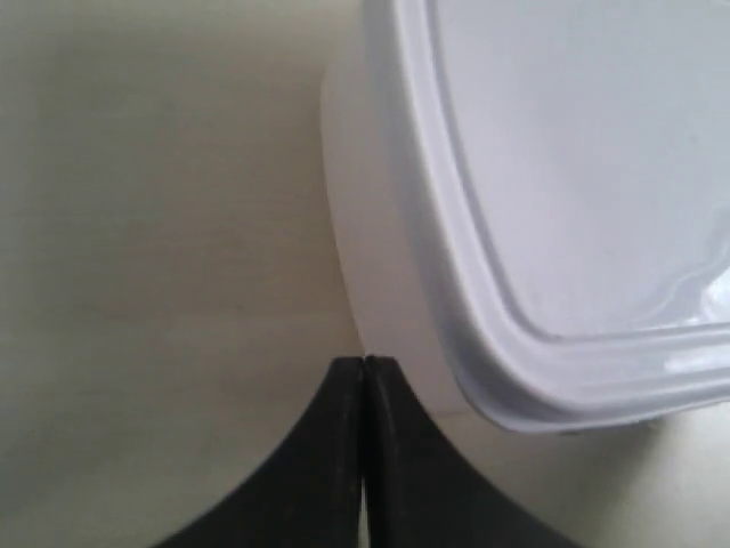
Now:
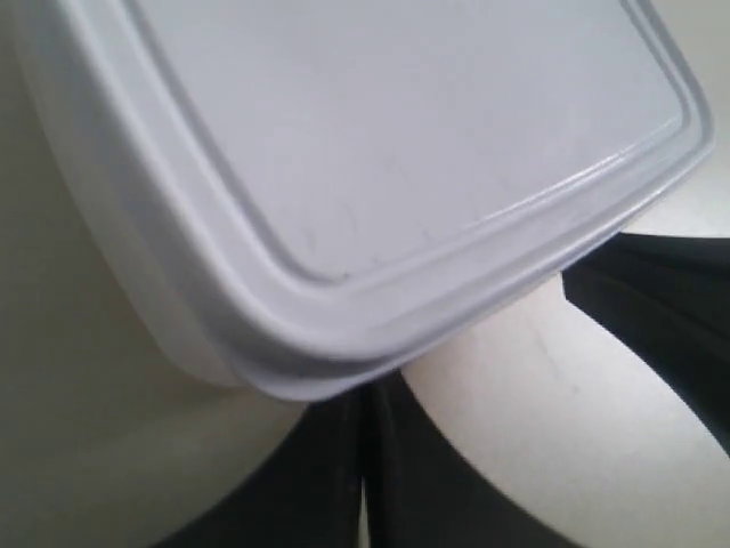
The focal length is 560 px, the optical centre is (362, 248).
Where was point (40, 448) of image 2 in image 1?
[314, 357]
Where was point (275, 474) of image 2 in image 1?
on the gripper
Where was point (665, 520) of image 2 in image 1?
out of view
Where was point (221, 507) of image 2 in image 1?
on the gripper
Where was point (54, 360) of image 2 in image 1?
[323, 294]
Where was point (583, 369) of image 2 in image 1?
out of view
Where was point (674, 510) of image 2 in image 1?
out of view
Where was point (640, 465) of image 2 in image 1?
out of view
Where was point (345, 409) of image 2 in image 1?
on the gripper
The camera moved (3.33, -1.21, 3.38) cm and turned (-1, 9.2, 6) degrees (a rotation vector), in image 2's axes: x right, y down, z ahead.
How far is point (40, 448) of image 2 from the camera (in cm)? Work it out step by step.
Match in image 1: (314, 357)
Lens distortion: small
Without the rotation = (314, 357) rotated by (1, -9.2, -6) degrees = (233, 359)
Shift in x = 233 - 40 = 193 px
Pixels from centre = 233 - 362 = -129 px
Depth = (focal length * move right - pixels from centre * move ahead) / shift = (560 * 3.33 - (-129) * 3.38) / 193 = (1864.8 - (-436.02)) / 193 = 2300.82 / 193 = 11.9 cm
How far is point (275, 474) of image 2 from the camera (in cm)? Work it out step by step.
Match in image 1: it moves with the camera, so can't triangulate
Depth by eye ~ 7.3 cm
